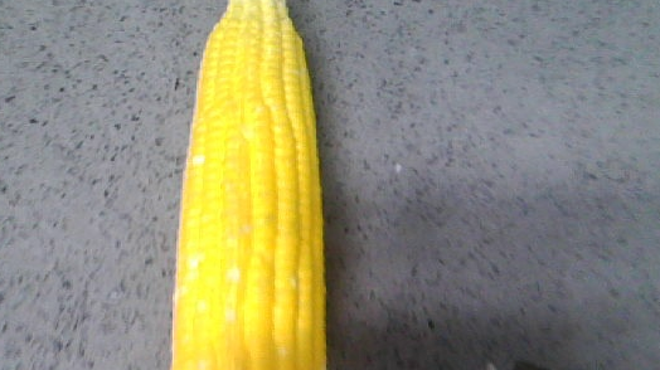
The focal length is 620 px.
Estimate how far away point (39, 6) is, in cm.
26.4
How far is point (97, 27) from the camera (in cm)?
26.2
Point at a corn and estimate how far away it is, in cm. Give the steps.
Pixel: (248, 326)
Opposite edges: (180, 225), (321, 225)
Apparent size = 321 - 180 = 141 px
Actual size ≈ 4.7 cm
Depth = focal length · actual size / apparent size = 620 · 4.7 / 141 = 20.7 cm
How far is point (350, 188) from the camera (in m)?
0.25
